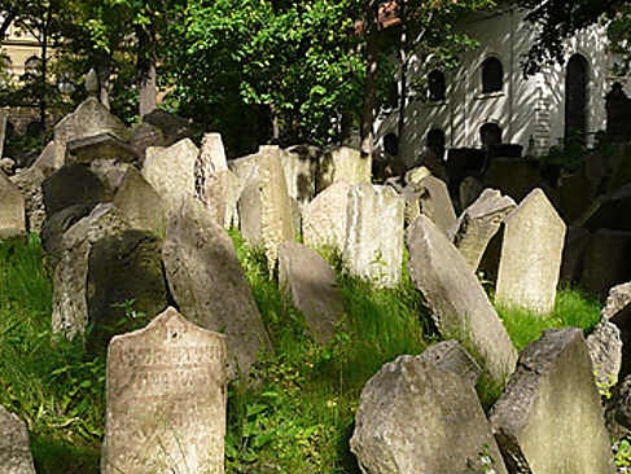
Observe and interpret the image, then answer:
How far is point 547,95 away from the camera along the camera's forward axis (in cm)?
2501

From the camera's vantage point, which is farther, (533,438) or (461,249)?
(461,249)

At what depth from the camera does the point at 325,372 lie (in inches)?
142

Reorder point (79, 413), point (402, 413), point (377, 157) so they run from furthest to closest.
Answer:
point (377, 157) → point (79, 413) → point (402, 413)

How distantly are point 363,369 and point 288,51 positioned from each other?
1212cm

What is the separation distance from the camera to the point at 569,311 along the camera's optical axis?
4946 mm

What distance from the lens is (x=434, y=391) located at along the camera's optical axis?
2.52 meters

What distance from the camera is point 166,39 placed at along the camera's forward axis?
56.6 ft

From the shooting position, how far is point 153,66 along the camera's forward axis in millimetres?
17005

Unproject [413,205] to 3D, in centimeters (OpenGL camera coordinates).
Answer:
(95, 31, -627)

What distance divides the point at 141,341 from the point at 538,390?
159 centimetres

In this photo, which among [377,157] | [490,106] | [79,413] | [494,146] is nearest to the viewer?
[79,413]

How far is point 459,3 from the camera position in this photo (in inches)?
753

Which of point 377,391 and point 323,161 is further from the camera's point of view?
point 323,161

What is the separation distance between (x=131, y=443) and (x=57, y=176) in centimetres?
391

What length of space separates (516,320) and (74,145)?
5.21 meters

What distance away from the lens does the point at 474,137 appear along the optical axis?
2697 cm

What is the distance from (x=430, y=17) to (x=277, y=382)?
18234mm

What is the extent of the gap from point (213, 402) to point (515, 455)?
123 cm

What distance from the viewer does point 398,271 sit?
190 inches

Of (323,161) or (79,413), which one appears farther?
(323,161)

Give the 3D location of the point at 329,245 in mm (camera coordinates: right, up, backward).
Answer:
(116, -69, -5286)

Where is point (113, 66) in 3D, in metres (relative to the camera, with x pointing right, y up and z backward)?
(-7.52, 6.34, -24.10)
